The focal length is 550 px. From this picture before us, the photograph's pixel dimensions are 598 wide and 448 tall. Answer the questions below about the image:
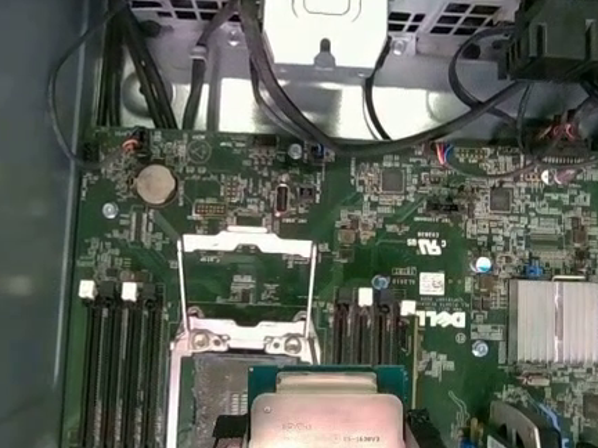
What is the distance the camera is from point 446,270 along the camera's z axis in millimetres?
288

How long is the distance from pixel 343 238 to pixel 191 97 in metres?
0.12

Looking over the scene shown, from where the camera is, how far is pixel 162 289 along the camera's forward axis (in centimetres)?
28.1

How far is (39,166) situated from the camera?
0.790 feet

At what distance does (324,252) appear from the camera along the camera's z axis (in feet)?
0.94

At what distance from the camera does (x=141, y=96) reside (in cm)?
30.3

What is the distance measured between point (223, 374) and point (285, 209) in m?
0.09

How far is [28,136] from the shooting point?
22.9cm

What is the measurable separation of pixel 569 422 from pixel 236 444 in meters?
0.22

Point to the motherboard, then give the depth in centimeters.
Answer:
[436, 221], 29.0 centimeters

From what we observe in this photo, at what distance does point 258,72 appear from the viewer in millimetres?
229

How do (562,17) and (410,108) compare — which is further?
(410,108)

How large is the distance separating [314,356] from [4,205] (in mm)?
157

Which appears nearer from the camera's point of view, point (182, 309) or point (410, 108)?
point (182, 309)

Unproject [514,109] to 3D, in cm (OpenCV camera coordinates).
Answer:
(11.7, -6.2, 29.7)

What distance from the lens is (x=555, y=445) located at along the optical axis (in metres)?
0.22

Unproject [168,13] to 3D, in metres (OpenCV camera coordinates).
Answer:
(-0.070, -0.113, 0.290)

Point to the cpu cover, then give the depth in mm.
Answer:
(245, 244), 285 mm
